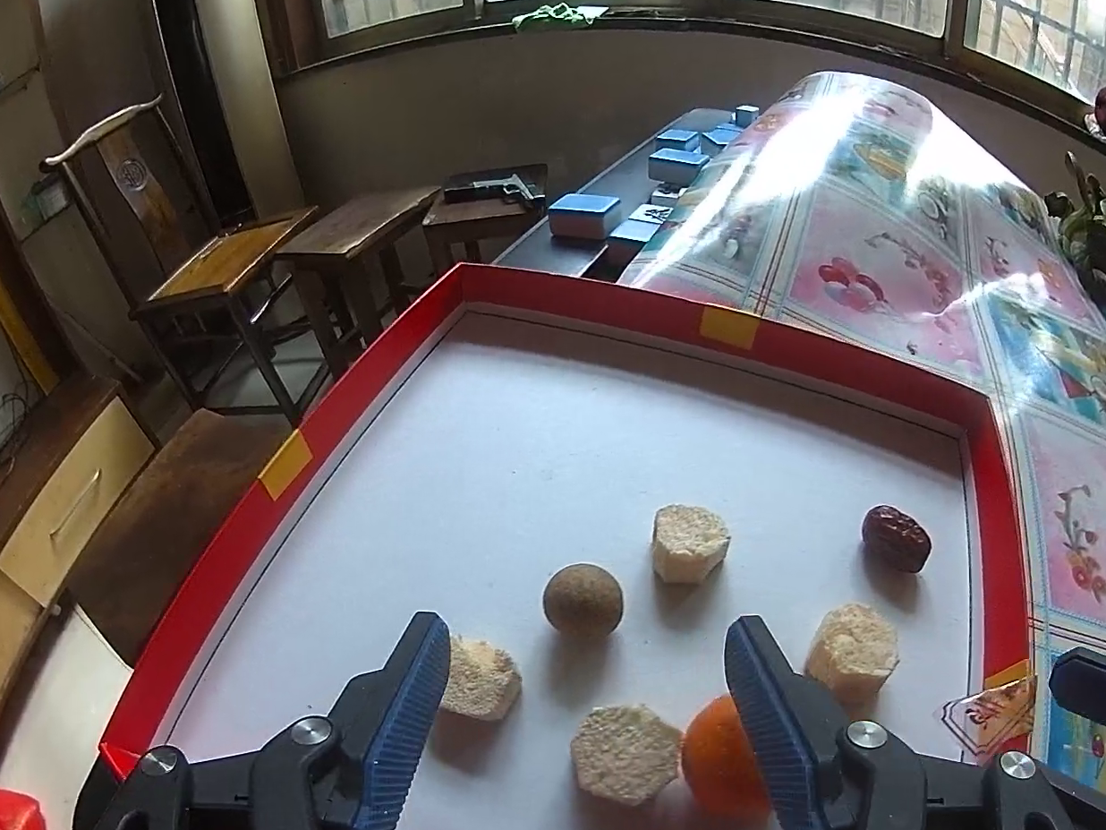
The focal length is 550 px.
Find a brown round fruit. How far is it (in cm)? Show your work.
Position in the image: (582, 597)
Opposite edges: (542, 600), (624, 600)
Size in the image = 624 − 542 = 82 px
Real size ≈ 2.3 cm
Depth = focal length × real size ÷ size in the image = 550 × 2.3 ÷ 82 = 15.4 cm
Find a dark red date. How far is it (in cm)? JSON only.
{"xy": [897, 539], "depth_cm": 16.7}
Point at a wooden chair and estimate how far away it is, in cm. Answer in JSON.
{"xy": [226, 269], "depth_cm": 102.4}
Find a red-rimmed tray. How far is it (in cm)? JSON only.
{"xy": [1000, 483], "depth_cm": 17.2}
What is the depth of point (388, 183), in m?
1.46
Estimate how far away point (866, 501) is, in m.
0.20
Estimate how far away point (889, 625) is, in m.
0.15
